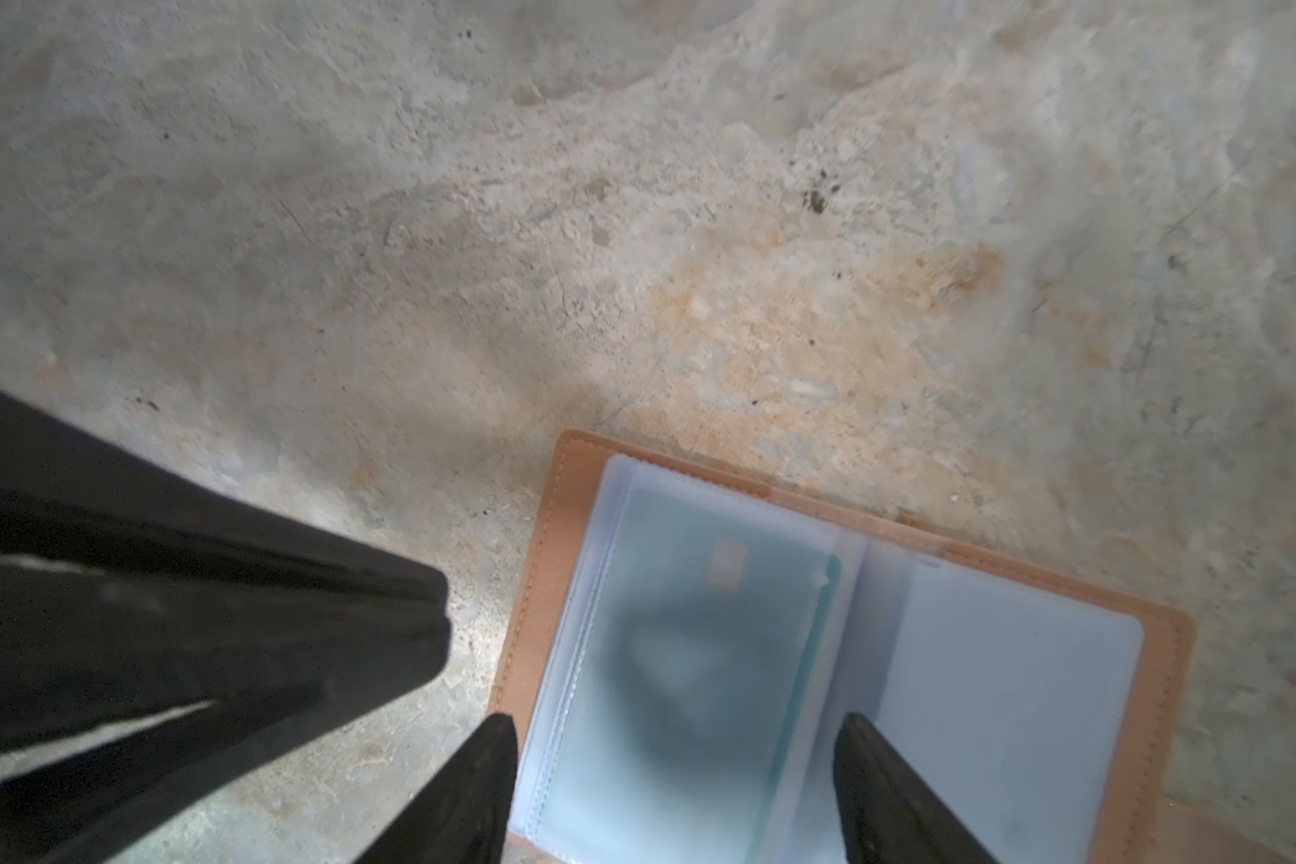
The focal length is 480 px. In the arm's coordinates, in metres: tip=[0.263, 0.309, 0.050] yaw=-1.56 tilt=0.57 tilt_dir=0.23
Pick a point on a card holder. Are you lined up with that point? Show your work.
Card holder: at (557, 523)
Going straight down, the gripper lands at: (676, 692)
Error right in the picture ≈ -0.033 m
Error up in the picture ≈ 0.039 m
Picture right, in the arm's axes = (cos(yaw), sin(yaw)) = (cos(-1.56), sin(-1.56)) = (0.011, -1.000)
Picture up, in the arm's axes = (-sin(yaw), cos(yaw)) = (1.000, 0.011)
Move = error right × picture right + error up × picture up = -0.033 × (0.011, -1.000) + 0.039 × (1.000, 0.011) = (0.039, 0.033) m
Goal = tip + move = (0.263, 0.309) + (0.039, 0.033) = (0.302, 0.342) m
Distance to move = √(0.039² + 0.033²) = 0.051 m
Lined up (within 0.02 m)? 0.051 ≥ 0.02, so no
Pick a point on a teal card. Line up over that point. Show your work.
Teal card: at (718, 644)
Going straight down, the gripper lands at: (676, 692)
Error right in the picture ≈ 0.010 m
Error up in the picture ≈ 0.011 m
Picture right, in the arm's axes = (cos(yaw), sin(yaw)) = (cos(-1.56), sin(-1.56)) = (0.011, -1.000)
Picture up, in the arm's axes = (-sin(yaw), cos(yaw)) = (1.000, 0.011)
Move = error right × picture right + error up × picture up = 0.010 × (0.011, -1.000) + 0.011 × (1.000, 0.011) = (0.011, -0.010) m
Goal = tip + move = (0.263, 0.309) + (0.011, -0.010) = (0.274, 0.299) m
Distance to move = √(0.011² + (-0.010)²) = 0.015 m
Lined up already (within 0.02 m)? 0.015 < 0.02, so yes
